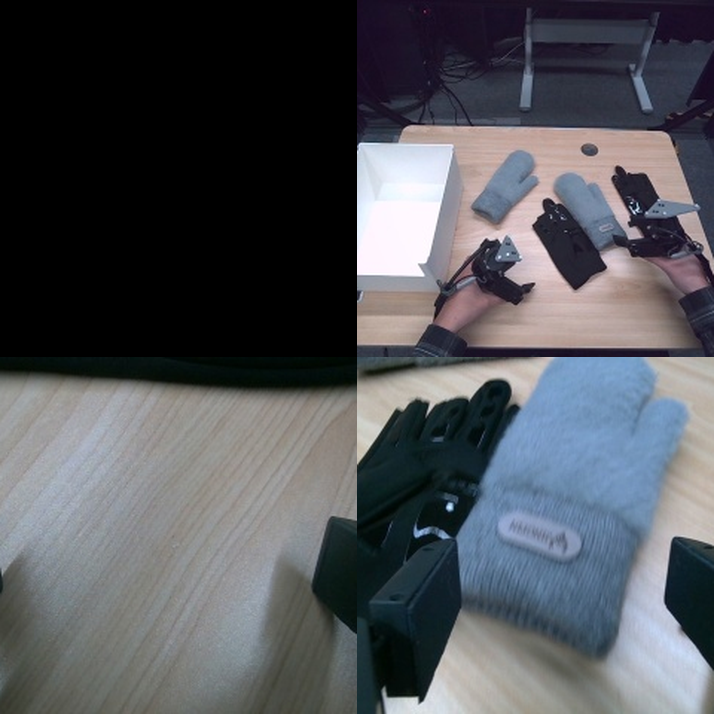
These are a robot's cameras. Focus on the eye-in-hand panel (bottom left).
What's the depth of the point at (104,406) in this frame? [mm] 120 millimetres.
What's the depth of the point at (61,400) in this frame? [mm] 119 millimetres.
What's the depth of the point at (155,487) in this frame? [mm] 109 millimetres.
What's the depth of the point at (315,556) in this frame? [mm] 107 millimetres.
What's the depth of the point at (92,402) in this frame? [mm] 120 millimetres.
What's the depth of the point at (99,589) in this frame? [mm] 94 millimetres.
